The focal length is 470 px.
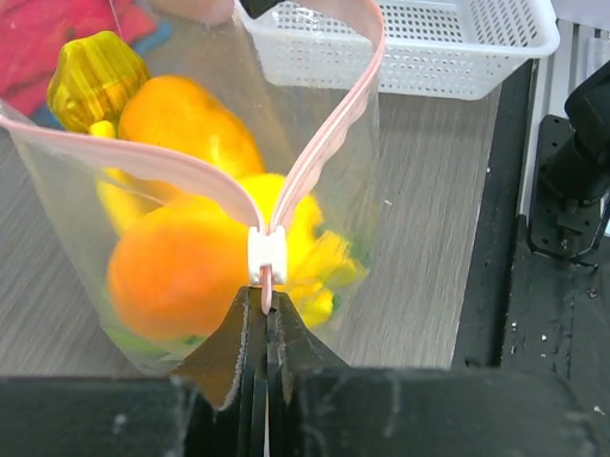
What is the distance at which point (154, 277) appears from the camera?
0.589 ft

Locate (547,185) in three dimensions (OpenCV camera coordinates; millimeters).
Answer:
(263, -46, 526)

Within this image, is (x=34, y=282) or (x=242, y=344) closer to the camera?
(x=242, y=344)

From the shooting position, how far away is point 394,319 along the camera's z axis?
43.9 centimetres

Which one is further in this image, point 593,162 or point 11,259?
point 593,162

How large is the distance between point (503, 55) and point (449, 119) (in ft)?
0.326

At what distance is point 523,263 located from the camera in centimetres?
48.4

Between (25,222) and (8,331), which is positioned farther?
(25,222)

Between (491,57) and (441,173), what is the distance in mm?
129

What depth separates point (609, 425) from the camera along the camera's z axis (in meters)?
0.404

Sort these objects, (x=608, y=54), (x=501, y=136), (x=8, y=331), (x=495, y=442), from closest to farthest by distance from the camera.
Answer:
(x=495, y=442), (x=8, y=331), (x=501, y=136), (x=608, y=54)

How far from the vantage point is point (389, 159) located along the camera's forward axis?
53.8 cm

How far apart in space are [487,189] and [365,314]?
0.216 metres

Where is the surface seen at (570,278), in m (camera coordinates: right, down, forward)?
(0.263, 0.050, 0.478)

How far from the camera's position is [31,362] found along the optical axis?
0.382m

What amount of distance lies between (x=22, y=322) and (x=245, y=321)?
14.76 inches

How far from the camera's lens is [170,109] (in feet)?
0.708

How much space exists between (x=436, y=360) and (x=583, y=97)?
27.6 cm

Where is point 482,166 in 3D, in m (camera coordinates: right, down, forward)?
(0.201, -0.070, 0.548)

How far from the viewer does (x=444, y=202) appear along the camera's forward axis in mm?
516

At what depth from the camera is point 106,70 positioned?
0.225 metres

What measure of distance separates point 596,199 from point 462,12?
1.098ft

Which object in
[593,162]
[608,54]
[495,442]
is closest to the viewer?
[495,442]
